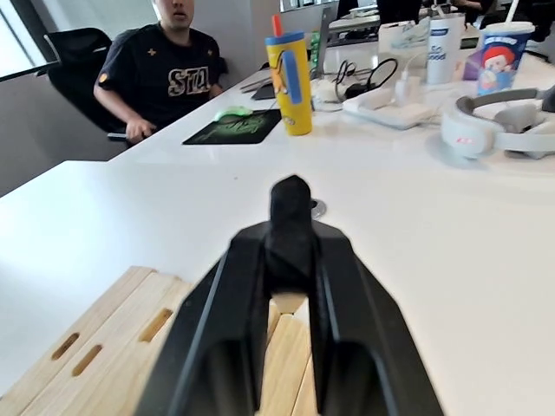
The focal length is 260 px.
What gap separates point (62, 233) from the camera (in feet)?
1.508

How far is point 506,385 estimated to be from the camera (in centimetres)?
19.3

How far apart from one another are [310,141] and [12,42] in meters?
2.076

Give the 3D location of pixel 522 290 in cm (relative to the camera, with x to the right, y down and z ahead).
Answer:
(22.5, 6.7, 24.6)

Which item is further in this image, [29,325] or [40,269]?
[40,269]

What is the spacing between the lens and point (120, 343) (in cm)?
23.9

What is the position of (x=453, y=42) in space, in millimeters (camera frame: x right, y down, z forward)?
(458, -479, 705)

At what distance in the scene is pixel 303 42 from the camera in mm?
532

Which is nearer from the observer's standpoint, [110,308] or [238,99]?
[110,308]

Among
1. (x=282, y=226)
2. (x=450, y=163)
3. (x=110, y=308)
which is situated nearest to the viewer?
(x=282, y=226)

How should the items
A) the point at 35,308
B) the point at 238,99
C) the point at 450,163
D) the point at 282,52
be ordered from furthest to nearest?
the point at 238,99 → the point at 282,52 → the point at 450,163 → the point at 35,308

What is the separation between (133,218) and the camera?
459 millimetres

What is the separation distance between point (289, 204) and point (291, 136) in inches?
23.20

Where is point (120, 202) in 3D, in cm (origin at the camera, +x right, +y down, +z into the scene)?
(-31.6, -3.4, 51.4)

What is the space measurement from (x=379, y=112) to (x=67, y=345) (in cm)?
65.9

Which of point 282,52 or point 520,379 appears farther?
point 282,52

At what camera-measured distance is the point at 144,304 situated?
0.902 feet

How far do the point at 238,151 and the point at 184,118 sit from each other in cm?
44.8

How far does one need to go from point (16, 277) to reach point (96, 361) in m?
0.285

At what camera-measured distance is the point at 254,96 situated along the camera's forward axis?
3.296ft

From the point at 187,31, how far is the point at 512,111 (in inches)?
47.27

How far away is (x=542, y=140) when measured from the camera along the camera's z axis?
0.348 m

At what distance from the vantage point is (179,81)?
116.7cm
